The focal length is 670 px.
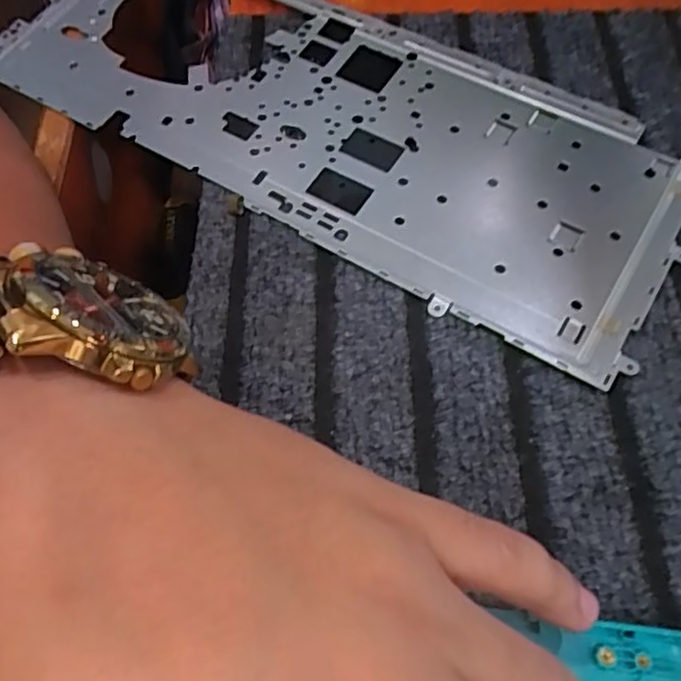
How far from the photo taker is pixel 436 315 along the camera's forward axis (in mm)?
262

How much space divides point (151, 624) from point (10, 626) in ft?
0.079

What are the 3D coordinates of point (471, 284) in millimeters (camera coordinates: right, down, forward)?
(52, -22, 266)

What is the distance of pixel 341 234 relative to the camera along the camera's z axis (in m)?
0.278

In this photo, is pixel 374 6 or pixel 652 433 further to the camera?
pixel 374 6

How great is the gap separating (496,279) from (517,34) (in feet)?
0.509

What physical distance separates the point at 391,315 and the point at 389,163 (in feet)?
0.248

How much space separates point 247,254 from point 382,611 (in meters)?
0.173

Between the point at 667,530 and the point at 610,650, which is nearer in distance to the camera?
the point at 610,650

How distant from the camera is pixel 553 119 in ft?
0.997

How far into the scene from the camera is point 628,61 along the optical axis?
1.093 feet

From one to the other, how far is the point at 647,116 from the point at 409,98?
0.110m

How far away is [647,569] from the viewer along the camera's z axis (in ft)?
0.720

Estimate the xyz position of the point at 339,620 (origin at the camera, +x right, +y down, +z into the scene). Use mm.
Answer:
(0, 53, 126)

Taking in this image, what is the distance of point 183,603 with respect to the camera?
0.387ft

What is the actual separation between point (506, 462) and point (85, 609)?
158 millimetres

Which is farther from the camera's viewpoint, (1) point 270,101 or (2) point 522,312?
(1) point 270,101

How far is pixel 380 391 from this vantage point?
0.807ft

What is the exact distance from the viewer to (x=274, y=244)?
27.7 centimetres

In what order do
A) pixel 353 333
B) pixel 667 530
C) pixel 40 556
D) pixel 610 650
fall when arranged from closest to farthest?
1. pixel 40 556
2. pixel 610 650
3. pixel 667 530
4. pixel 353 333

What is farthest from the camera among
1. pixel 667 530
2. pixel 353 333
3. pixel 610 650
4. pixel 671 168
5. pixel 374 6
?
pixel 374 6

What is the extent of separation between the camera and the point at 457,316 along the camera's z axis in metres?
0.260

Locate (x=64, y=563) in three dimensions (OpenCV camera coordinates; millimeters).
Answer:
(-48, 39, 115)
